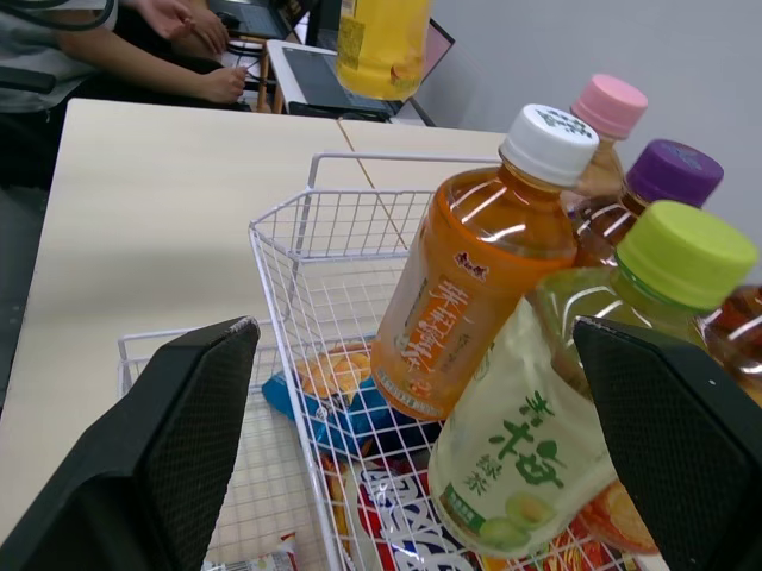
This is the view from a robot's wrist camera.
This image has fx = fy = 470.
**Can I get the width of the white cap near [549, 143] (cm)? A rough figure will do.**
3 cm

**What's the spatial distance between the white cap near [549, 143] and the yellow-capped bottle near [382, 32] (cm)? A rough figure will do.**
20 cm

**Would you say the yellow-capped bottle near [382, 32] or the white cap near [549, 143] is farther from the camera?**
The yellow-capped bottle

